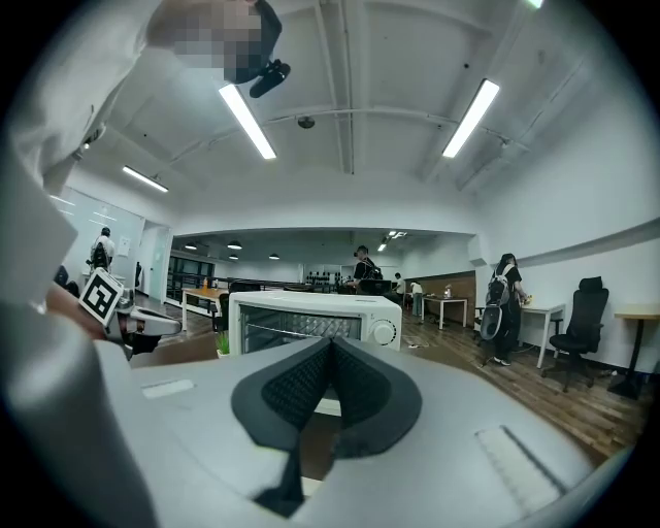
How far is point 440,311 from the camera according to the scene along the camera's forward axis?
126.78 inches

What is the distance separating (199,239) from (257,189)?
11.879 ft

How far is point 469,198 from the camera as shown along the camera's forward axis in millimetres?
2419

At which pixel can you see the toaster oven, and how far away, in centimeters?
(308, 320), 57.2 centimeters

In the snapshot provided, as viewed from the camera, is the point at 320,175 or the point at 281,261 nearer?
the point at 320,175

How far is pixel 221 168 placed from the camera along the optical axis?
2776mm

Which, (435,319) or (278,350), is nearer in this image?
(278,350)

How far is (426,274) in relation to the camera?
419.9cm

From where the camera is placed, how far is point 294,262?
453.7cm

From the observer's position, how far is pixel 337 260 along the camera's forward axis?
4536mm

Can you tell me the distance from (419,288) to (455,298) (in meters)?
1.315

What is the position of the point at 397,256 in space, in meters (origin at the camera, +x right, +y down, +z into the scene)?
(2.057, -0.174, 4.680)

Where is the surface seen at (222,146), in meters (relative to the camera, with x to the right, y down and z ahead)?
(-2.068, -2.166, 2.172)

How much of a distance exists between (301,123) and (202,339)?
6.866 ft

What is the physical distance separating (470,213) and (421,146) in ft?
5.296

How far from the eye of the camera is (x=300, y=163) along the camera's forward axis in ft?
9.274

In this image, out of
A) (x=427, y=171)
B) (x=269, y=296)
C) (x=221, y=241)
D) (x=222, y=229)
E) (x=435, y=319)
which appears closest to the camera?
(x=269, y=296)

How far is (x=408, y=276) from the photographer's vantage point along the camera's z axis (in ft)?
14.929
